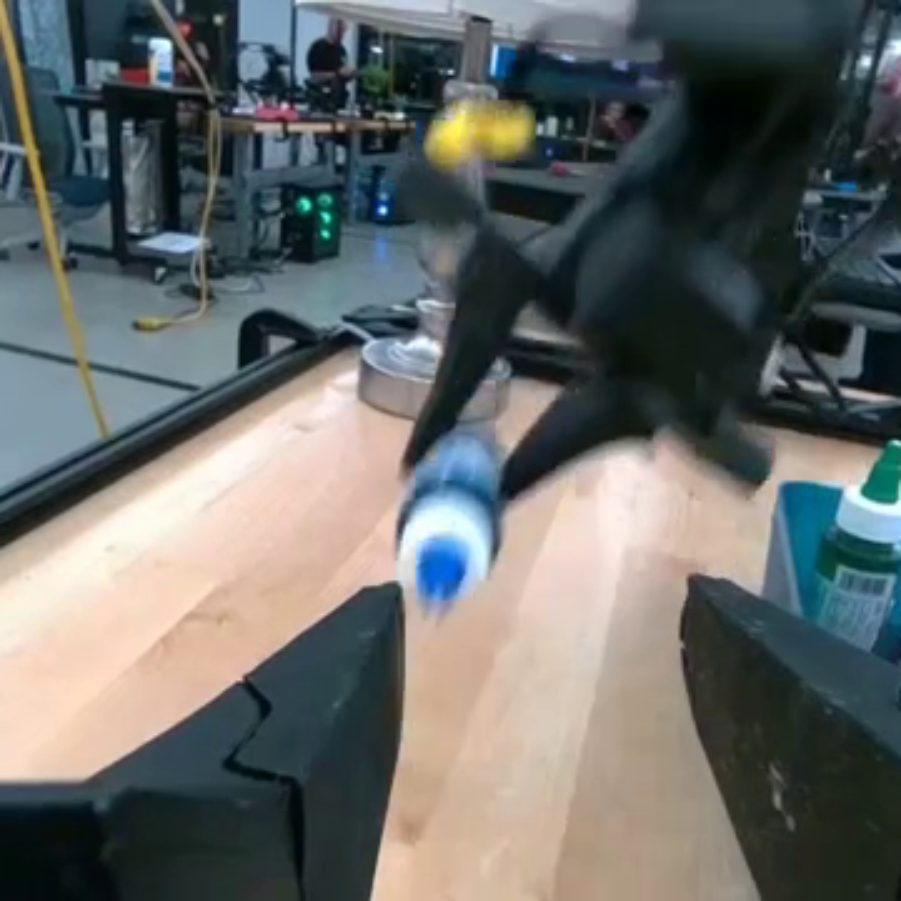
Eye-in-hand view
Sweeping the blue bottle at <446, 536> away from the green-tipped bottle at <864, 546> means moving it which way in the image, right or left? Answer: Left
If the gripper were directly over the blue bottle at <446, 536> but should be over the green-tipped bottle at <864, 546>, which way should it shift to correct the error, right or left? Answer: Right
